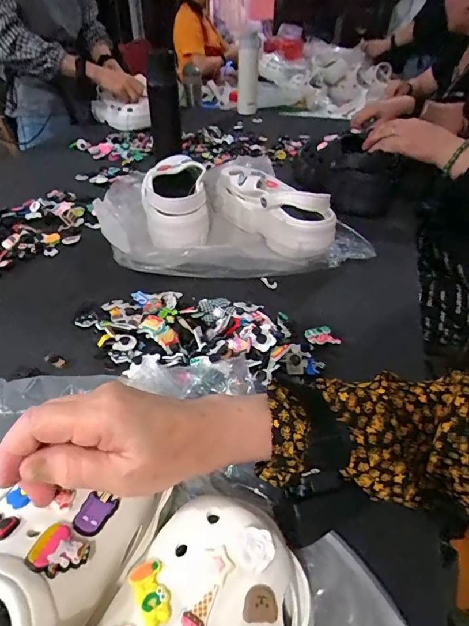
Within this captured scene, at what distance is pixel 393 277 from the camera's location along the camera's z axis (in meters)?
0.885

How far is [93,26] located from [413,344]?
146.2cm

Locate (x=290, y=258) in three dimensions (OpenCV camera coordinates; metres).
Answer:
(0.086, -0.084, 0.612)

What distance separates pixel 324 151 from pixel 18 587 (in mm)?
849

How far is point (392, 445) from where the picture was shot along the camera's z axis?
0.899 ft

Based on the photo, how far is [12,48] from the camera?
1039 mm

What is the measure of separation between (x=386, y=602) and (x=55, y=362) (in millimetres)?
382

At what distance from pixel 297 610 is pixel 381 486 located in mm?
103

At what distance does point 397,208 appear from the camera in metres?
0.779

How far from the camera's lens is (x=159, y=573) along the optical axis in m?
0.219

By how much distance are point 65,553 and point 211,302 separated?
34.6cm

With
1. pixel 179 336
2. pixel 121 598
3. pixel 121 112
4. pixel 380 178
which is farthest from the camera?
pixel 121 112

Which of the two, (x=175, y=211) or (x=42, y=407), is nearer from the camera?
(x=42, y=407)

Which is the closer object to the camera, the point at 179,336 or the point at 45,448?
the point at 45,448

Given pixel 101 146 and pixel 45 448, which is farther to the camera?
pixel 101 146

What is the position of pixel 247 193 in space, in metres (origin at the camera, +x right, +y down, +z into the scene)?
(0.021, -0.193, 0.642)

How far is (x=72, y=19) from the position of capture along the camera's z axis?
4.270ft

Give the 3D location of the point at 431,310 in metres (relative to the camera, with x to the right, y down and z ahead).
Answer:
(0.437, -0.006, 0.879)

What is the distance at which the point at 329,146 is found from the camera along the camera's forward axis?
0.818 metres

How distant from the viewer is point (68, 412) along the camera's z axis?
21.6 cm

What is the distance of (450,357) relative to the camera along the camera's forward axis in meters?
0.947

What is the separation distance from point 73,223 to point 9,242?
0.109 m

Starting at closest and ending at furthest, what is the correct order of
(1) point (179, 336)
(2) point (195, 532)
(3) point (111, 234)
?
(2) point (195, 532) < (1) point (179, 336) < (3) point (111, 234)
